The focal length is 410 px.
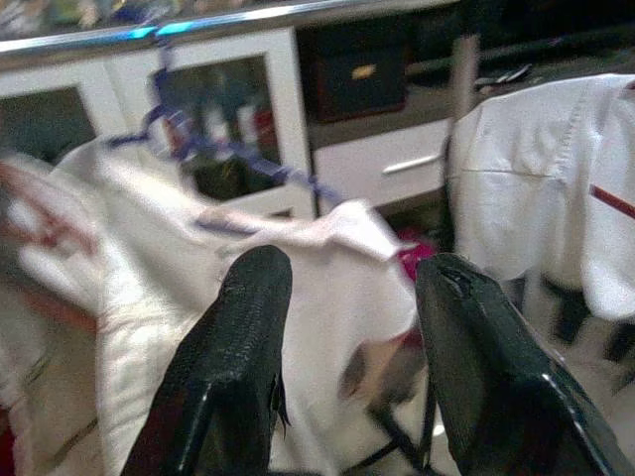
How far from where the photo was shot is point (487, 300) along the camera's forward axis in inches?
2.82

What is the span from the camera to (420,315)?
100mm

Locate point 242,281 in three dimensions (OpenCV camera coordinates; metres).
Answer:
(-0.015, 0.009, 0.080)

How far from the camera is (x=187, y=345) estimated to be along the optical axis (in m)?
0.067

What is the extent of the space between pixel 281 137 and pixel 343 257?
0.620 m

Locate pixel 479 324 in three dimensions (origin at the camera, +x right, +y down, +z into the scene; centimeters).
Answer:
(2.7, 1.5, 6.8)

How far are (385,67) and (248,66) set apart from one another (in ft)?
1.108

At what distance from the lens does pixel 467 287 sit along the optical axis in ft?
0.250

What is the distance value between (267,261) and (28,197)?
0.271 meters

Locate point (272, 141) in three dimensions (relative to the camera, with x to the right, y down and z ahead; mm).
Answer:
(-108, -213, 901)

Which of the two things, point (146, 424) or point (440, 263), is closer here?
point (146, 424)

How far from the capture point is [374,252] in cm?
32.3

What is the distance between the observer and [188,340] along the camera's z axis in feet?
0.223

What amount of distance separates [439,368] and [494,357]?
0.025m

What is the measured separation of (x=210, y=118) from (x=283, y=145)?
0.540 ft

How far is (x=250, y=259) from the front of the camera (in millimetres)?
90

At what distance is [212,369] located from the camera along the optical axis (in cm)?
6.0

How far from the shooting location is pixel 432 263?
0.089 m

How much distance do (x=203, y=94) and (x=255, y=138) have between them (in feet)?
0.451
